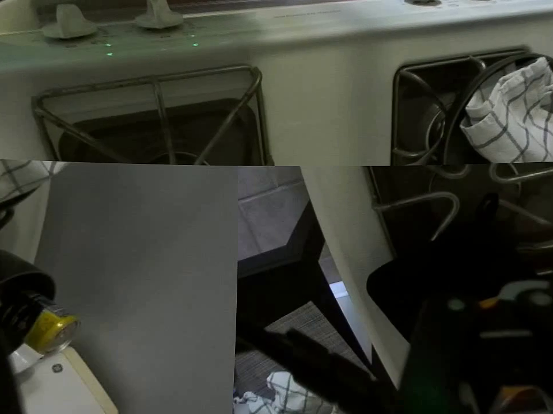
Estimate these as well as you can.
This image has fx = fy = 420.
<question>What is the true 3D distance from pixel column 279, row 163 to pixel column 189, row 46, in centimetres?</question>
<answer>15.9 centimetres.</answer>
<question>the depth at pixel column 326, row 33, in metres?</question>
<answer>0.455 metres.</answer>
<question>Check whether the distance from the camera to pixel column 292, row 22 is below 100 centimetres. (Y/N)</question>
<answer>Y.</answer>
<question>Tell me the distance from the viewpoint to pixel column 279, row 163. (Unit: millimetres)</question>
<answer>501 millimetres.</answer>
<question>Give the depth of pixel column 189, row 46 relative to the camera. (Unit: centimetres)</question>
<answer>41.9 centimetres.</answer>
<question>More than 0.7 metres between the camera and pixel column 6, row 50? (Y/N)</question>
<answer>N.</answer>
